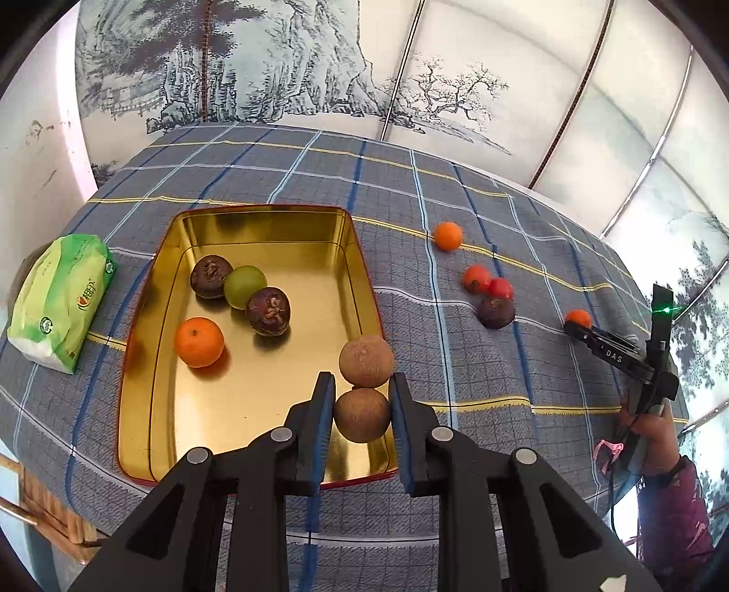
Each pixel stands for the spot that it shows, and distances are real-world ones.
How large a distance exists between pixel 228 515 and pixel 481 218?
0.496m

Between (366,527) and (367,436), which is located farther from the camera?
(366,527)

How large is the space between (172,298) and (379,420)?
0.727ft

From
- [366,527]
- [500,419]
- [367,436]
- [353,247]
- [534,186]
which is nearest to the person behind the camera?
[367,436]

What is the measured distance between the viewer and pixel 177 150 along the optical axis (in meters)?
0.397

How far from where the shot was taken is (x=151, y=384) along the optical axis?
0.165 metres

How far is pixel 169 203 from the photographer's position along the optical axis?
0.296 m

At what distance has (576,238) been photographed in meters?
0.519

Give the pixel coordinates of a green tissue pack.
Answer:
[62, 296]

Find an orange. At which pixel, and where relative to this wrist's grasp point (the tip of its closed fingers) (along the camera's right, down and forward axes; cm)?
[199,343], offset (-11.4, -1.1, 4.1)

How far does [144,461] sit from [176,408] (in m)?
0.051

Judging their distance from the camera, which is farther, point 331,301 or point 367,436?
point 331,301

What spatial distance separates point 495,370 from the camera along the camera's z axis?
230 millimetres

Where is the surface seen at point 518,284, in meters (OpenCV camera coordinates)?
(0.207, -0.033, 0.333)

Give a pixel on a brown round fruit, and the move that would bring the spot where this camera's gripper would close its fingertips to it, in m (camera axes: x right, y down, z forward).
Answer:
(362, 415), offset (0.000, 0.005, -0.032)

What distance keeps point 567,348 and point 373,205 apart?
0.323m

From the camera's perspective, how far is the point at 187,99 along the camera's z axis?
46.9cm

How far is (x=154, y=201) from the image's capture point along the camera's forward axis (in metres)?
0.295

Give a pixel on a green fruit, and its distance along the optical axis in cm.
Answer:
(245, 286), 20.7 cm

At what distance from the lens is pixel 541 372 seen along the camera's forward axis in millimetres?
251

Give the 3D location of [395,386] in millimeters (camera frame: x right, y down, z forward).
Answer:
(13, 30, 105)

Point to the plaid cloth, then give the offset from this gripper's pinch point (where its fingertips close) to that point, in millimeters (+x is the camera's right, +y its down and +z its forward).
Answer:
(456, 374), offset (84, 23, 106)

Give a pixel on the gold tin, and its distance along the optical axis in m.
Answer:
(255, 219), 0.251 m
